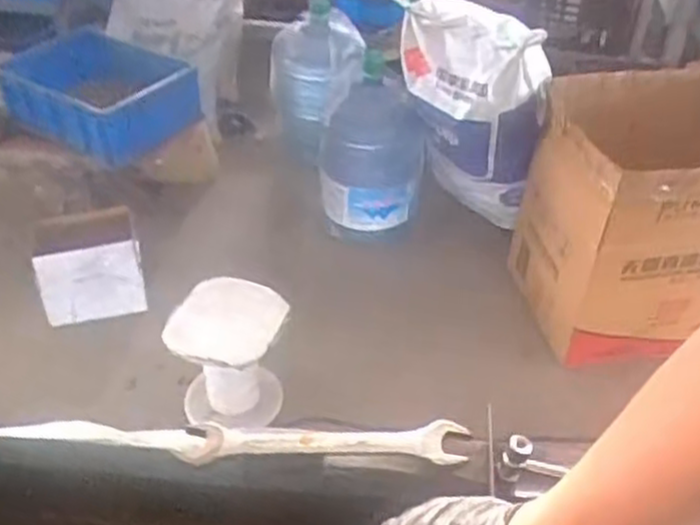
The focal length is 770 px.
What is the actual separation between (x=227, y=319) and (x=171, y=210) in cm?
59.8

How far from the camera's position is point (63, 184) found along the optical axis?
5.666 ft

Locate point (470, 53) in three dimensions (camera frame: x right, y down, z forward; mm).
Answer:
(251, -437, 1599)

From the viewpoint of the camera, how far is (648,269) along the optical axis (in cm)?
151.4

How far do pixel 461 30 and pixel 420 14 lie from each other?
0.091 m

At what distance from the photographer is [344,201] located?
190.0 centimetres

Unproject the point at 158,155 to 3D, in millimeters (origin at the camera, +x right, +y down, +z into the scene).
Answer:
(-445, -249, 1824)

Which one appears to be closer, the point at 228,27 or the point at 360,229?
the point at 360,229

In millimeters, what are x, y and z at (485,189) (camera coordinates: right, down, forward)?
(333, -179, 1883)

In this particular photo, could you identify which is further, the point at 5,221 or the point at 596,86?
the point at 5,221

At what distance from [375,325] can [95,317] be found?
0.699 m

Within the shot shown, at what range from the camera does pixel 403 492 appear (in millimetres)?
591

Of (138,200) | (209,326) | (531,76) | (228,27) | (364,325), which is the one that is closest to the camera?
(209,326)

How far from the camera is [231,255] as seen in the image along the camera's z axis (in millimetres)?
1969

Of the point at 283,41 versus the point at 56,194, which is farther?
the point at 283,41

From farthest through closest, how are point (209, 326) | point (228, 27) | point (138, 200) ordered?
point (228, 27), point (138, 200), point (209, 326)

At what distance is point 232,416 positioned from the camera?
1.592 m

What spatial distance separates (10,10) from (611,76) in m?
1.918

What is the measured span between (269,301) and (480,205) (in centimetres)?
72.5

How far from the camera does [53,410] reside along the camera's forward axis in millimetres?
1796

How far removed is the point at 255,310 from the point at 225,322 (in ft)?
0.194

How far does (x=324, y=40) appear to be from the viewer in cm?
204.8

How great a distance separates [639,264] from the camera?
1496mm
